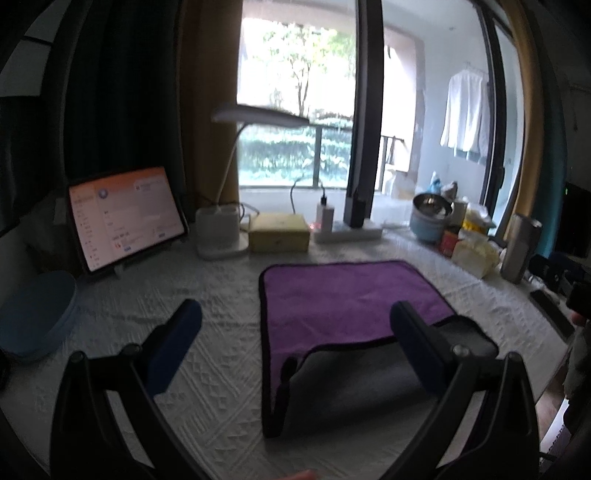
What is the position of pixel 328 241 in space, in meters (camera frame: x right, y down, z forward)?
(0.080, 0.005, 0.505)

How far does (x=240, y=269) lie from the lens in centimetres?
37.9

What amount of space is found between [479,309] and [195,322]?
41.9cm

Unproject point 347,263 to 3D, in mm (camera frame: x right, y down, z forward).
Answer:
(103, 46, 414)

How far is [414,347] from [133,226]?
453mm

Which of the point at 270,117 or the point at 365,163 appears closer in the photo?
the point at 270,117

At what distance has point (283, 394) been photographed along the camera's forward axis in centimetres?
15.2

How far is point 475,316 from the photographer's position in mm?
264

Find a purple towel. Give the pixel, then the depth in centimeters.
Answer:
[344,295], 32.6 centimeters

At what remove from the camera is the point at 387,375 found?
0.615 feet

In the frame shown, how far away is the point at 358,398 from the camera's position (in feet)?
0.54

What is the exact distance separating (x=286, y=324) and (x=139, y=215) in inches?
13.43

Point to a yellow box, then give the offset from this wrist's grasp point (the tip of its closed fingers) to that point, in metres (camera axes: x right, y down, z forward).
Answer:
(278, 233), offset (-0.026, -0.046, 0.297)

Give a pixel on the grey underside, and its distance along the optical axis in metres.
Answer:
[354, 384], 0.180 metres

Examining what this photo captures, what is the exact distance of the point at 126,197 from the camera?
344 millimetres

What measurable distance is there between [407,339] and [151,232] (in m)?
0.45

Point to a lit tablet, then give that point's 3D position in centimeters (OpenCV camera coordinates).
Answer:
(125, 218), at (-31.4, -3.9, 33.9)

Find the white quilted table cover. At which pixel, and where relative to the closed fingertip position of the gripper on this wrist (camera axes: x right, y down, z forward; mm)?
[206,354], offset (-94, 92, 82)

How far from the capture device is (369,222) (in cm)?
57.1

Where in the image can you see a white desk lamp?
[221, 233]

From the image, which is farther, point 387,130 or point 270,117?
point 387,130

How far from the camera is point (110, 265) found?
11.83 inches

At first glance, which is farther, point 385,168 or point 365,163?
point 385,168
